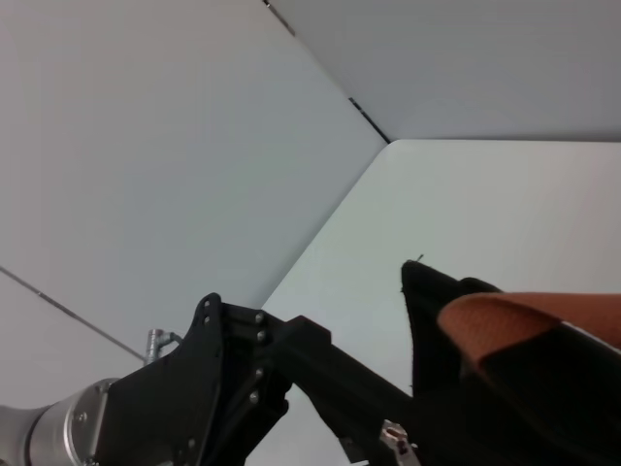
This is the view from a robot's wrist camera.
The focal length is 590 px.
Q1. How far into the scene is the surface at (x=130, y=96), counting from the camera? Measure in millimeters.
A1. 607

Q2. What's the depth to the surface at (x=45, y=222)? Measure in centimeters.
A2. 58.5

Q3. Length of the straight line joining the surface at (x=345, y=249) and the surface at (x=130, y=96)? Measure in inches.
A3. 11.4

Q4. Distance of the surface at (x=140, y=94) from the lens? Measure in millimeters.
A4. 612

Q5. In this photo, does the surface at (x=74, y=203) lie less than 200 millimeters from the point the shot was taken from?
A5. nope

